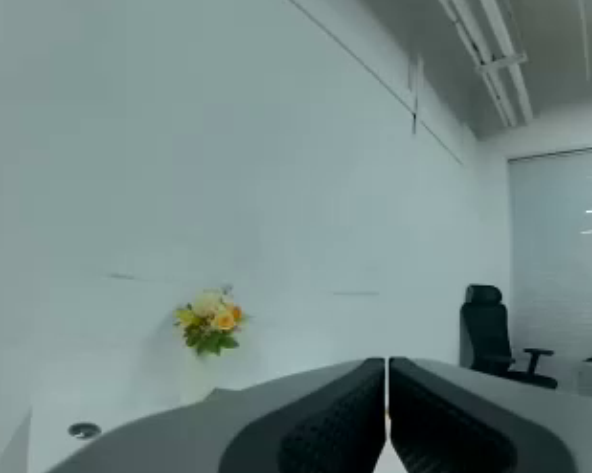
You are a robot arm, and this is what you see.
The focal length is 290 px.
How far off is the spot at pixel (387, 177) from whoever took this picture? 1.31 m
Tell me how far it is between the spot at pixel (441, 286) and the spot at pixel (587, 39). 2.19 m
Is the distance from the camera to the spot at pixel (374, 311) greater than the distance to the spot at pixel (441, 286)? nope
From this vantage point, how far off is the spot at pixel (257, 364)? 0.86 m
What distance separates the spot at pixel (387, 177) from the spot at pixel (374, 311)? 0.63 m
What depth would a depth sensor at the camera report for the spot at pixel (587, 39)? 1.13 m
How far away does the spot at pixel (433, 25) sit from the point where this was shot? 1.79 m
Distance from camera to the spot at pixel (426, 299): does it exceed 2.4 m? nope
